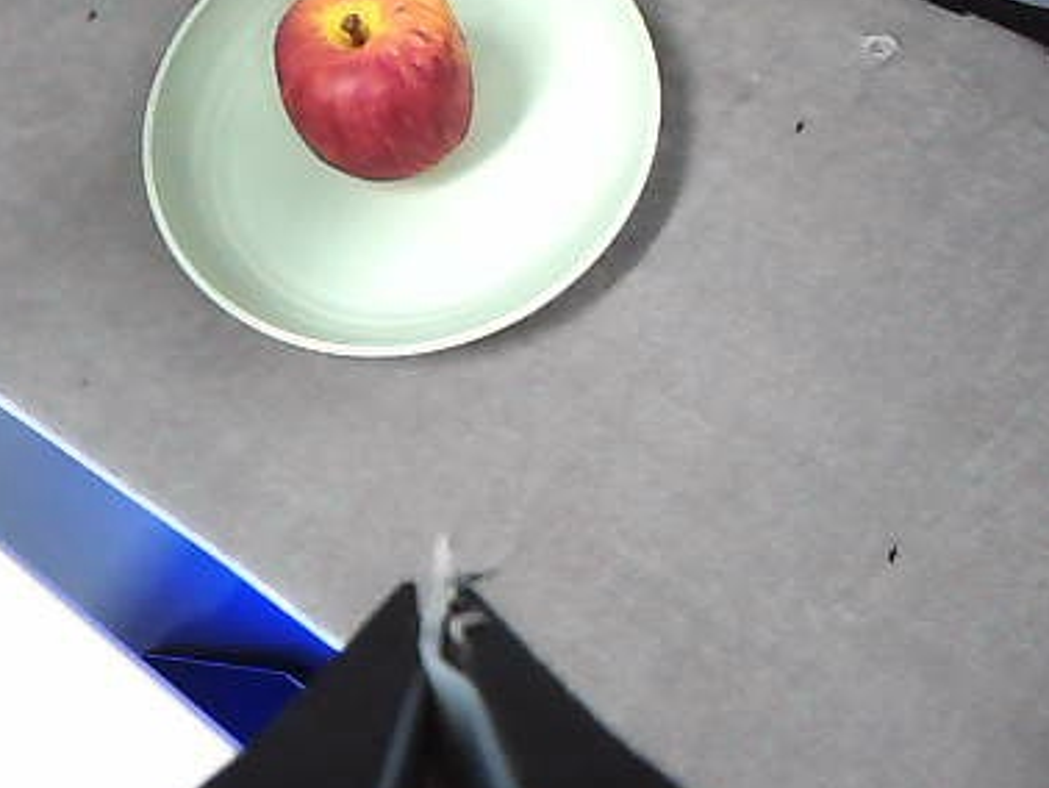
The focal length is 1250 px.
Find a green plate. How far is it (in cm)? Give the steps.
Position in the image: (556, 170)
Edges: (142, 127), (659, 127)
Size in the image = 659 − 142 = 517 px
Actual size ≈ 19.7 cm
Depth = focal length × actual size ÷ size in the image = 1250 × 19.7 ÷ 517 = 47.6 cm
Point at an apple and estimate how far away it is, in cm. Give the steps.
Position in the image: (376, 70)
Edges: (288, 112), (464, 37)
Size in the image = √((464 − 288)² + (112 − 37)²) = 191 px
Actual size ≈ 6.8 cm
Depth = focal length × actual size ÷ size in the image = 1250 × 6.8 ÷ 191 = 44.5 cm
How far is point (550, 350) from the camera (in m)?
0.460
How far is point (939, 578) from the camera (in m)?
0.412
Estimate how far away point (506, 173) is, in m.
0.480
